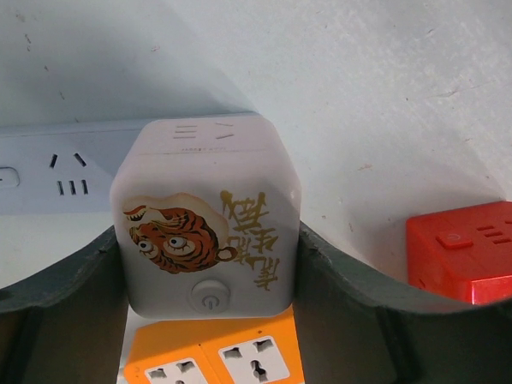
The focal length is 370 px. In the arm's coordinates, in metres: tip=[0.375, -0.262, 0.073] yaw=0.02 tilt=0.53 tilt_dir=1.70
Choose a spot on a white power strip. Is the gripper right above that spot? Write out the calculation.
White power strip: at (19, 170)
Where the gripper would land: (213, 225)
Gap right in the image: about -0.101 m
Gap up in the image: about 0.011 m
Image right, in the arm's axes = (cos(yaw), sin(yaw)) = (cos(0.02), sin(0.02)) = (1.000, 0.020)
Image up, in the arm's axes = (-sin(yaw), cos(yaw)) = (-0.020, 1.000)
Move = gap right * image right + gap up * image up = -0.101 * (1.000, 0.020) + 0.011 * (-0.020, 1.000) = (-0.101, 0.009) m
Goal = tip + move = (0.375, -0.262) + (-0.101, 0.009) = (0.274, -0.253) m
Length of the move = sqrt((-0.101)^2 + 0.009^2) = 0.101 m
Lined up (within 0.02 m)? 0.101 >= 0.02, so no
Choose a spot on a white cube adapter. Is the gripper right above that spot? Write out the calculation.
White cube adapter: at (205, 187)
Where the gripper would land: (213, 225)
Gap right in the image: about 0.001 m
Gap up in the image: about 0.031 m
Image right, in the arm's axes = (cos(yaw), sin(yaw)) = (cos(0.02), sin(0.02)) = (1.000, 0.020)
Image up, in the arm's axes = (-sin(yaw), cos(yaw)) = (-0.020, 1.000)
Move = gap right * image right + gap up * image up = 0.001 * (1.000, 0.020) + 0.031 * (-0.020, 1.000) = (0.000, 0.031) m
Goal = tip + move = (0.375, -0.262) + (0.000, 0.031) = (0.375, -0.231) m
Length of the move = sqrt(0.000^2 + 0.031^2) = 0.031 m
Lined up (within 0.02 m)? 0.031 >= 0.02, so no
